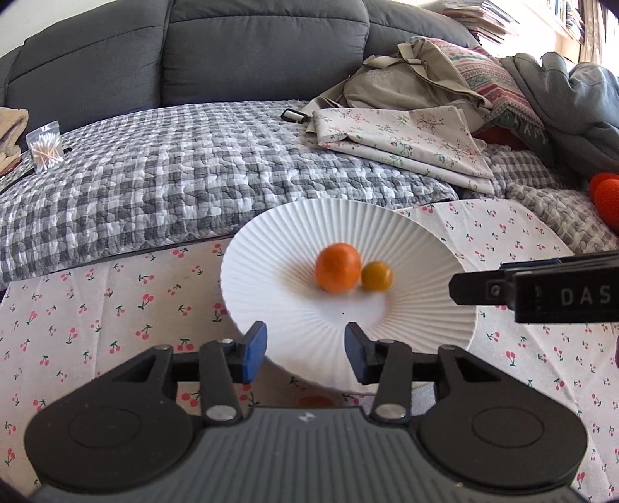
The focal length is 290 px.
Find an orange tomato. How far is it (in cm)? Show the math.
Position in the image: (338, 262)
Edge pixels: (338, 243), (338, 292)
Apparent size = 292 - 243 = 49 px
True size ≈ 4.3 cm
Depth = focal length * true size / apparent size = 290 * 4.3 / 49 = 25.4 cm
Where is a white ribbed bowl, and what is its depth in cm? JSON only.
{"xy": [267, 267], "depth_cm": 24.6}
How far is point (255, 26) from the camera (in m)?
0.58
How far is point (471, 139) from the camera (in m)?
0.44
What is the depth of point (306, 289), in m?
0.25
